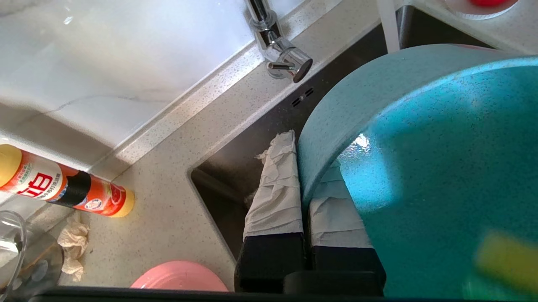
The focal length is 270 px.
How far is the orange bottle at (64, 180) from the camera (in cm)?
36.2
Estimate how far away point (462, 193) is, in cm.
16.4
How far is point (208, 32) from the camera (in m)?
0.435
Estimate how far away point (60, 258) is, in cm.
46.6
